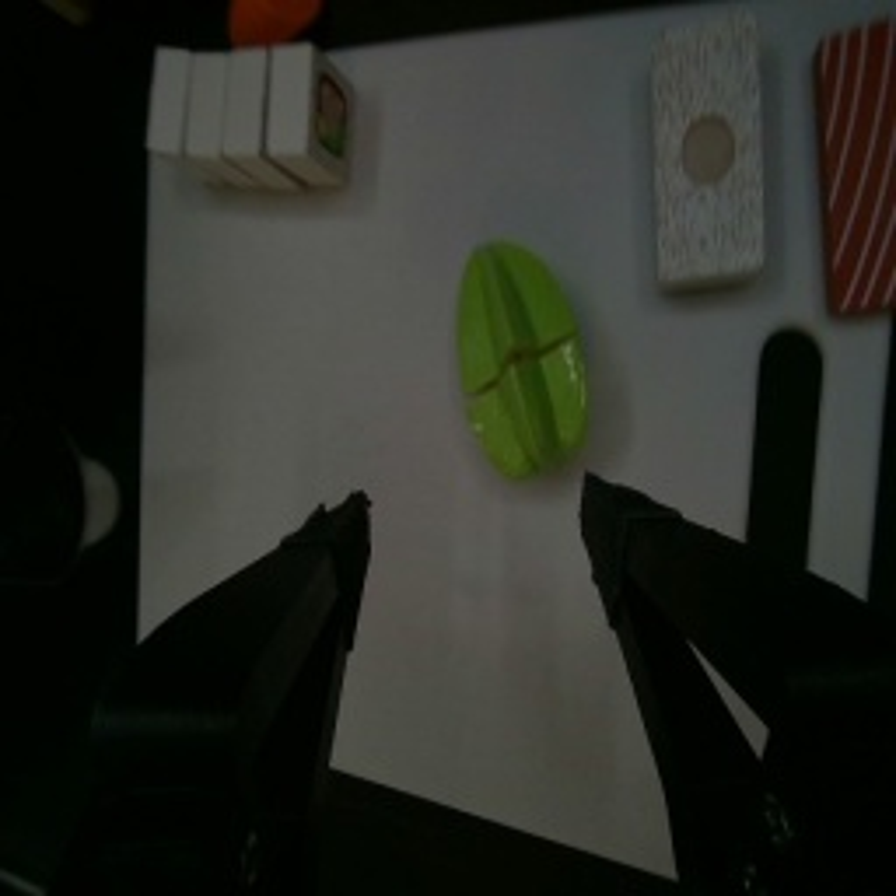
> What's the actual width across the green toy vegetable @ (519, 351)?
around 4.4 cm
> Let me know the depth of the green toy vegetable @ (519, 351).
around 19.1 cm
